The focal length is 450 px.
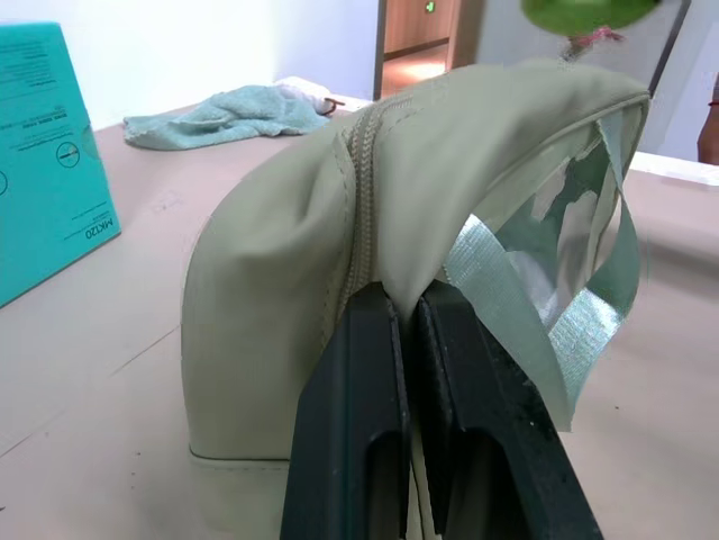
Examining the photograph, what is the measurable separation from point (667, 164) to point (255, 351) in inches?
26.24

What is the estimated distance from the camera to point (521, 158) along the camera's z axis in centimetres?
11.8

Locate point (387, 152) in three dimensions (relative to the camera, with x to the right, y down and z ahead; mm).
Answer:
(6, -27, 102)

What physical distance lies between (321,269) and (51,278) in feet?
1.005

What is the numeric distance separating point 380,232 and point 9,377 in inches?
10.13

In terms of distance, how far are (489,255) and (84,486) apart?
0.203 m

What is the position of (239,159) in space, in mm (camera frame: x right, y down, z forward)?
(-145, -133, 534)

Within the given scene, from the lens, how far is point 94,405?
230mm

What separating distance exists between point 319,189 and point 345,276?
0.070 feet

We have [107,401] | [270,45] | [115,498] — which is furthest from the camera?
[270,45]

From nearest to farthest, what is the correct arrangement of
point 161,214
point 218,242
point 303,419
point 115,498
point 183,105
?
point 303,419 → point 218,242 → point 115,498 → point 161,214 → point 183,105

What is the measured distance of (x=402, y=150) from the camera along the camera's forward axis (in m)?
0.100

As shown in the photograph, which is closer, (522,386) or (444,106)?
(522,386)

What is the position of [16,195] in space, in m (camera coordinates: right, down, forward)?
(-0.224, -0.049, 0.285)

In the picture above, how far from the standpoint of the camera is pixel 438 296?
0.264 feet

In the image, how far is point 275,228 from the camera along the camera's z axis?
0.102 meters

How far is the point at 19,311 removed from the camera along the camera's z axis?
0.948 ft

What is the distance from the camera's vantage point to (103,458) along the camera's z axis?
0.675 feet

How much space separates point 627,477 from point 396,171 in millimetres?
200

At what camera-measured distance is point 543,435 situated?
0.197ft

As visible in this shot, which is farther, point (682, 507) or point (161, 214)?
point (161, 214)

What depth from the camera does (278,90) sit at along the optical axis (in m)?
0.641

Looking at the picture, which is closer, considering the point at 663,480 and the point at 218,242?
the point at 218,242
